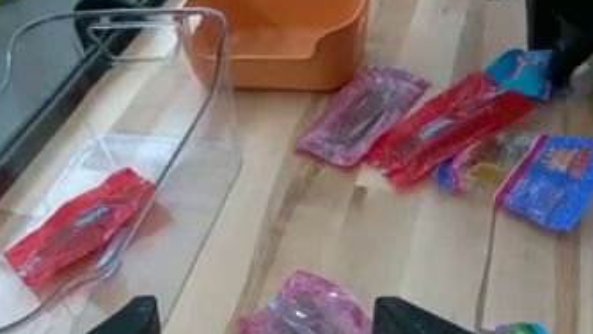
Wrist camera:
What is the depth value of point (519, 16)? Roughly is fine.
=> Point (519, 16) sits about 0.51 metres away.
Tell me the distance from the viewpoint to point (247, 15). Roughly is fine.
=> 0.54 metres from the camera.
Camera distance of point (398, 77)? Roughly is fine.
=> 0.47 metres from the camera.
Check which of point (276, 7) and point (139, 164) is farther from the camera.
=> Point (276, 7) is farther.
point (258, 130) vs point (29, 285), which is further away
=> Point (258, 130) is further.
